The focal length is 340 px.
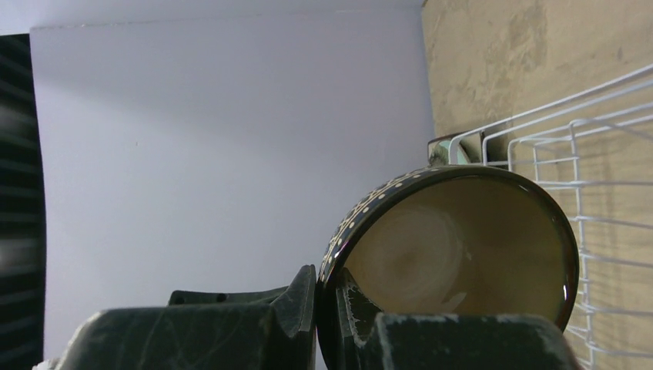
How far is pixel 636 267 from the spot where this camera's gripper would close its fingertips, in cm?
31.4

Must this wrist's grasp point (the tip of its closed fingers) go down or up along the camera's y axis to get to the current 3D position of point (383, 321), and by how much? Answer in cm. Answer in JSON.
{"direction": "up", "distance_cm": 2.0}

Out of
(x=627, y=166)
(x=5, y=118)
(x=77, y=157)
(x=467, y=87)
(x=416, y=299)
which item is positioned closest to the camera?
(x=416, y=299)

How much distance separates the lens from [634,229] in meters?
0.29

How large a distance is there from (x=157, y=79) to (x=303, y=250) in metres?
0.53

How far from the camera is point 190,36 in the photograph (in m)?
0.79

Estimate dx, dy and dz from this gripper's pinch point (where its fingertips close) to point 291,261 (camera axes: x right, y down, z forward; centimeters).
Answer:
(-9.2, 13.1, 62.4)

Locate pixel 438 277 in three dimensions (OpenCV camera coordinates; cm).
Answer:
(5.2, 4.3, 16.4)

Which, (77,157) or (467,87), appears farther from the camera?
(77,157)

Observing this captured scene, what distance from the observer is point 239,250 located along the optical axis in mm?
769

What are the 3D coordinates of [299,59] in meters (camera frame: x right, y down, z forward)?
(-0.080, -0.309, 0.796)

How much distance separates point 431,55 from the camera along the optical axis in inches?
29.29

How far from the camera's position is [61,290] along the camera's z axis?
75.4 cm

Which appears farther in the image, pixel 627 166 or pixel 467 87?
pixel 467 87

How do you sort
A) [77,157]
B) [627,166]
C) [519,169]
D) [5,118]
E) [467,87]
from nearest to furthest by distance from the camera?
[627,166]
[519,169]
[467,87]
[77,157]
[5,118]

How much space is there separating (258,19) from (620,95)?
0.74 meters

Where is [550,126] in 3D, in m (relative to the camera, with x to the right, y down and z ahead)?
(0.255, -0.074, 0.387)

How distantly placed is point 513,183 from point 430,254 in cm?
5.0

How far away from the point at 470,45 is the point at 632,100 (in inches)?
12.94

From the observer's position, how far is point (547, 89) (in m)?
0.39

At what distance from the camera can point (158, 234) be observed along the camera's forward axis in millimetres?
767

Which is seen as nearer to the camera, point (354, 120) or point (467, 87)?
point (467, 87)

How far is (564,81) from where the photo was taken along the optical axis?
36.0 cm

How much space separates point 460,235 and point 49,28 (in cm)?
102.7

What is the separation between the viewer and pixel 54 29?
774 mm

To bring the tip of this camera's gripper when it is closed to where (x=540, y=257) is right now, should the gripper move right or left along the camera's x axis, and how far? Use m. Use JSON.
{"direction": "right", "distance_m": 0.096}

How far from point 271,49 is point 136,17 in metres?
0.31
